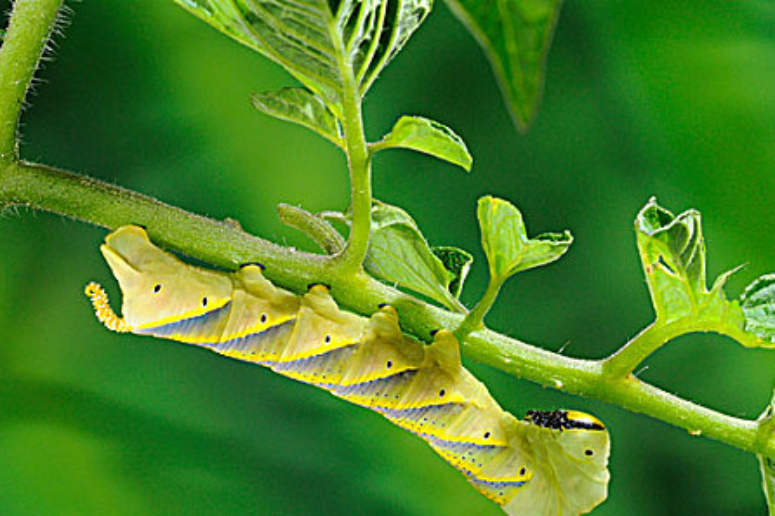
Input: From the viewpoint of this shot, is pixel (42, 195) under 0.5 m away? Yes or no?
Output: Yes
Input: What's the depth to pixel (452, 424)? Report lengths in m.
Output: About 0.301 m
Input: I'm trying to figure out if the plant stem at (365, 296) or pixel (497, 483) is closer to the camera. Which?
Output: The plant stem at (365, 296)
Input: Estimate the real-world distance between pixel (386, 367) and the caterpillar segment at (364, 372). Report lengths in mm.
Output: About 5 mm
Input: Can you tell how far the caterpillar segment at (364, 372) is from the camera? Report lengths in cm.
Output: About 28.4 cm
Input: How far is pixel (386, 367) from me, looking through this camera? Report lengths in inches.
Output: About 11.1 in
